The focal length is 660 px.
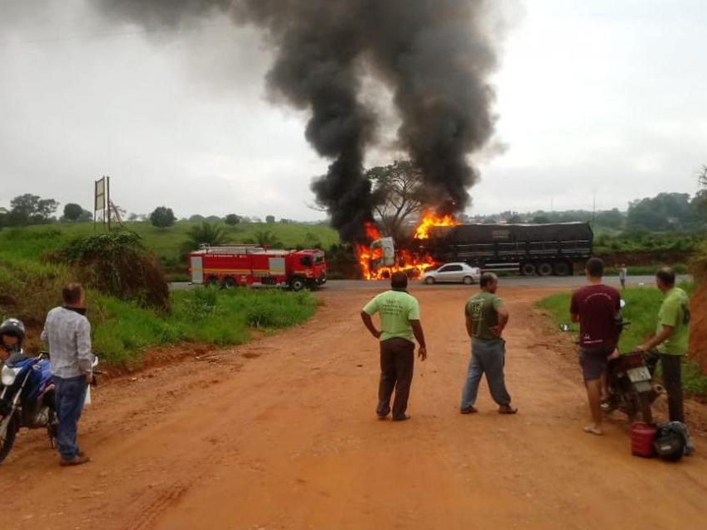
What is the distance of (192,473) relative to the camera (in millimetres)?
5156

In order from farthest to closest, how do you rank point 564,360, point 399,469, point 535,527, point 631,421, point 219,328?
1. point 219,328
2. point 564,360
3. point 631,421
4. point 399,469
5. point 535,527

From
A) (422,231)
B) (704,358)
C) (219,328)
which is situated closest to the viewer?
(704,358)

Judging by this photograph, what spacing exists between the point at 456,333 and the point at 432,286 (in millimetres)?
20389

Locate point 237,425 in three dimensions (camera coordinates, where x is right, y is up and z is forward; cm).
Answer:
(-117, -162, 668)

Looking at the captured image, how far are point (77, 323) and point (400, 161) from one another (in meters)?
44.1

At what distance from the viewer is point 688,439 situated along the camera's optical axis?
18.2 feet

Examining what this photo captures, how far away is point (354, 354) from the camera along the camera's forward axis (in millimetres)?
11883

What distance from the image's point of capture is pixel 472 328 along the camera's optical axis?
7059 millimetres

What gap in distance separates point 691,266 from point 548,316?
23.3ft

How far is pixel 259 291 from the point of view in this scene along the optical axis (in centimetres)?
2423

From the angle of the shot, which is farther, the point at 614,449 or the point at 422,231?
the point at 422,231

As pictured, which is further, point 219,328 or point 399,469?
point 219,328

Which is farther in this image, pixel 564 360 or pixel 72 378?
pixel 564 360

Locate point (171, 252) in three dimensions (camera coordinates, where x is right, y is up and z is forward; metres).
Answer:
(-14.59, 0.97, 53.21)

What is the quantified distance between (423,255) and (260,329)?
25.8 m

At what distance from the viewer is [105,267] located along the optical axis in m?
13.7

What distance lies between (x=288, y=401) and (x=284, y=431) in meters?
1.47

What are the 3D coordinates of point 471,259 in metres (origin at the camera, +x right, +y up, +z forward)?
(7.04, 0.32, 39.57)

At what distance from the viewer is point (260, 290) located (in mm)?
25420

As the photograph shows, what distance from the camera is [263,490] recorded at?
15.5 ft

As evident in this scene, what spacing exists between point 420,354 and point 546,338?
25.8ft

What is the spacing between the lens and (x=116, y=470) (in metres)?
5.32
